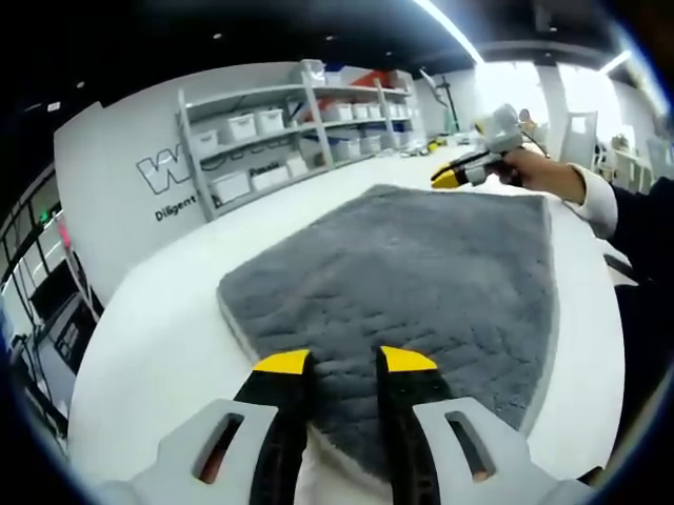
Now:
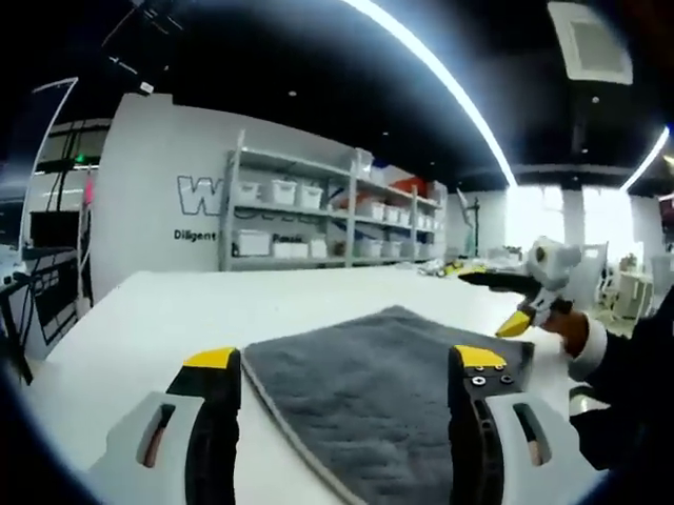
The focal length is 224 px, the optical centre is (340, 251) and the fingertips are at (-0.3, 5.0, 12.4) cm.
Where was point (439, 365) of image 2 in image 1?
[434, 232]
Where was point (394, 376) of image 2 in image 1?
[380, 255]
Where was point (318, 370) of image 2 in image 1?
[290, 277]
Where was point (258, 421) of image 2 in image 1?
[231, 358]
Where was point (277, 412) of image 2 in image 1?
[245, 340]
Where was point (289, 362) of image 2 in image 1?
[260, 279]
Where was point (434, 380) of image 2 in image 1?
[431, 250]
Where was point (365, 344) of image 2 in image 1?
[346, 231]
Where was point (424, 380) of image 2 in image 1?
[419, 253]
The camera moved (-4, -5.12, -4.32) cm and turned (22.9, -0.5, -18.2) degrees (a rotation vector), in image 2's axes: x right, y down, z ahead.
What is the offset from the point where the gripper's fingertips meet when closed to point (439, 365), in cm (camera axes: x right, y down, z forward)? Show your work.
In image 1: (434, 232)
Lens distortion: too large to triangulate
Depth ≈ 24.6 cm
Right of the camera ≈ 13.0 cm
Down from the camera ≈ 14.9 cm
Offset = (right, down, depth) − fingertips = (13.0, 14.9, 24.6) − (-0.3, 5.0, 12.4) = (13.3, 9.9, 12.2) cm
If I closed now, would that point be between the fingertips? no
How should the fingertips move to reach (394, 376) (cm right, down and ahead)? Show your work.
In image 1: (380, 255)
Lens distortion: too large to triangulate
Depth ≈ 23.1 cm
Right of the camera ≈ 6.4 cm
Down from the camera ≈ 14.8 cm
Offset = (right, down, depth) − fingertips = (6.4, 14.8, 23.1) − (-0.3, 5.0, 12.4) = (6.7, 9.8, 10.7) cm
If I closed now, would that point be between the fingertips? no
